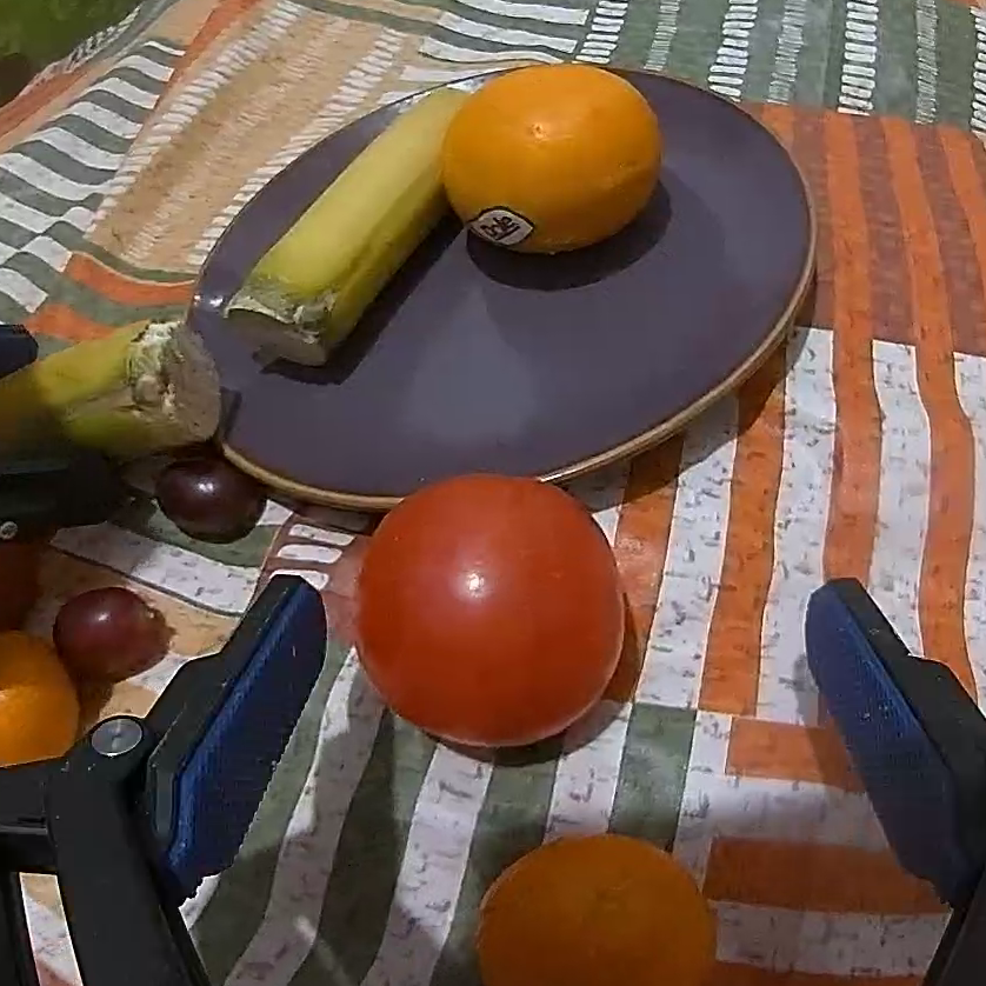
If a fog effect that thickens with distance were added to this image, which of the orange at [553, 153] or the red tomato at [487, 578] would stay more clearly visible?
The red tomato.
With y measured downward from the top of the image, whose center has the lower y number, the red tomato at [487, 578] or the orange at [553, 153]?
The orange.
If you rotated this photo by 180 degrees, would the red tomato at [487, 578] be the higher of the two, compared with the orange at [553, 153]?
Yes.
